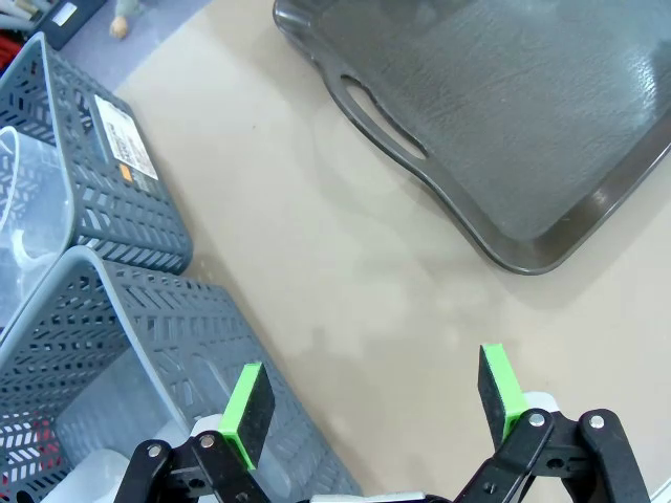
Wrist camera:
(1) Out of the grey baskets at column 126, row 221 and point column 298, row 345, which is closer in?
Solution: The grey baskets at column 126, row 221
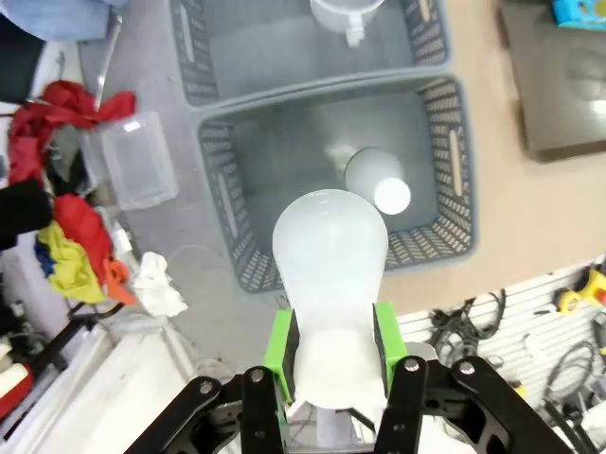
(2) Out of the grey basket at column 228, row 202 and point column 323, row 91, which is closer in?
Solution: Point column 323, row 91
